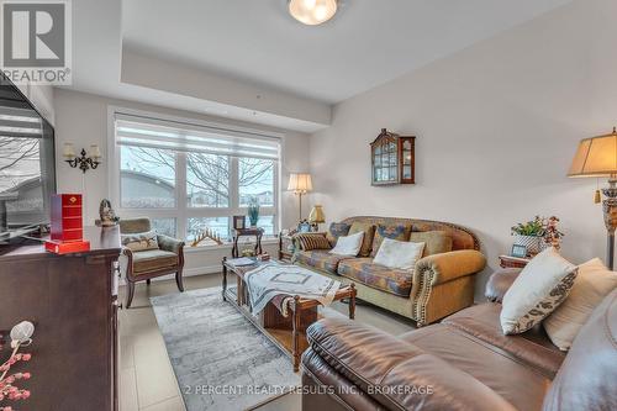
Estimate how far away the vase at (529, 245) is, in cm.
232.6
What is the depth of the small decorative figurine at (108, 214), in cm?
221.1
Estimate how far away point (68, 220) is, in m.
1.076
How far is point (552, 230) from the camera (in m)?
2.238
